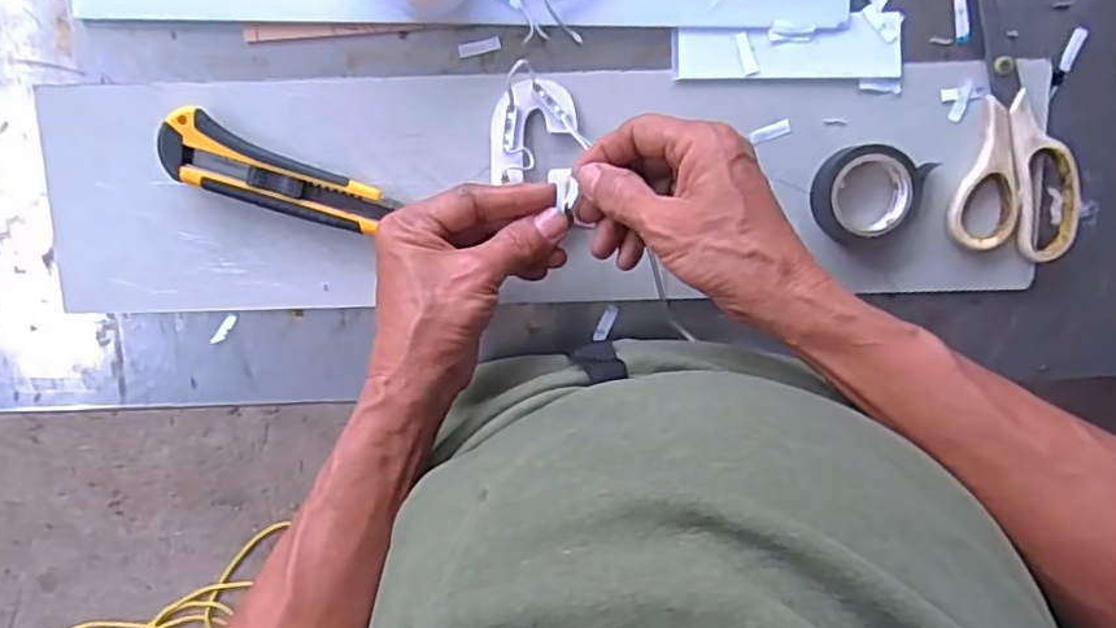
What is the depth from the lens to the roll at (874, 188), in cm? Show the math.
Edges: (809, 194), (922, 194)
Actual span parallel to the image plane ≈ 6.9 cm
Apparent span = 922 - 809 = 113 px
Focal length ≈ 760 px
Distance = focal length * actual span / apparent span = 760 * 6.9 / 113 = 46.4 cm
